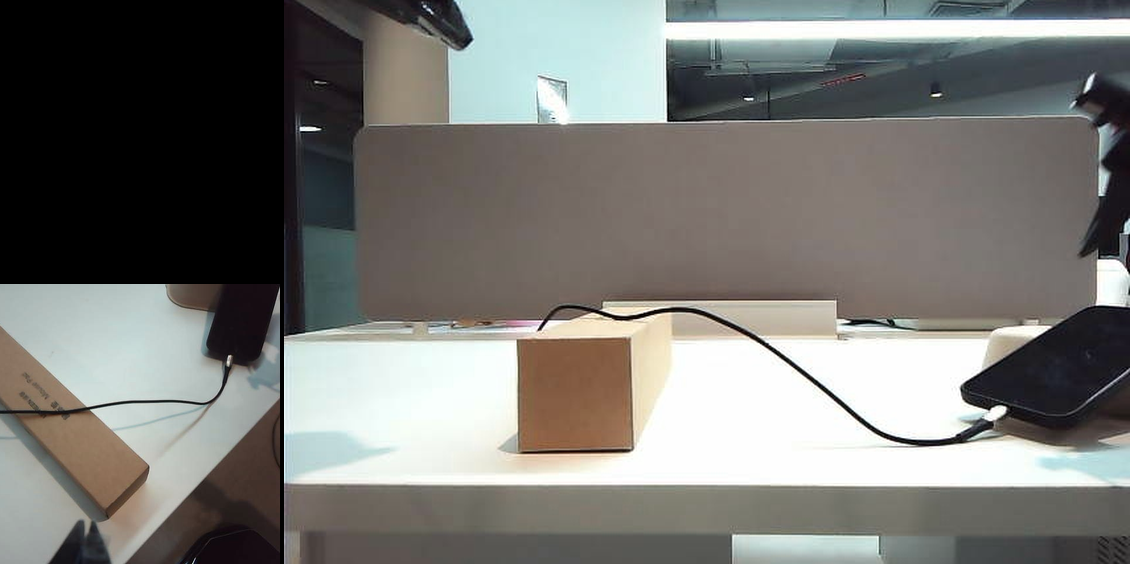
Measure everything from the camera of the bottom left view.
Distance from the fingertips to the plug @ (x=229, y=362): 37.8 cm.
